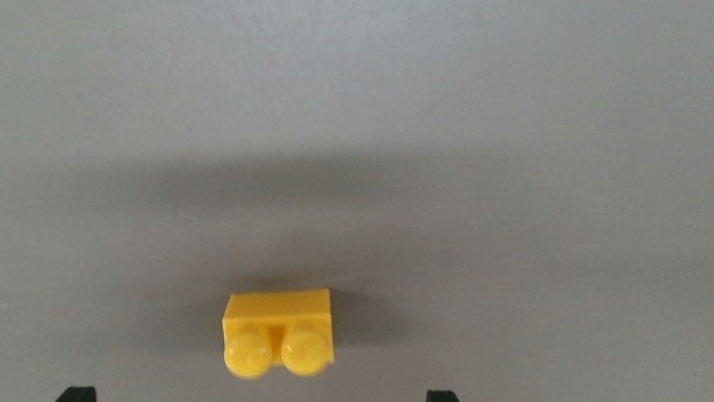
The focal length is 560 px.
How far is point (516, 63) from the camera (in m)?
0.323
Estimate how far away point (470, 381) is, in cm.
37.0
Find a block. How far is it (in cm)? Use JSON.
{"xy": [283, 328], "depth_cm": 32.7}
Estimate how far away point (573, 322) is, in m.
0.359
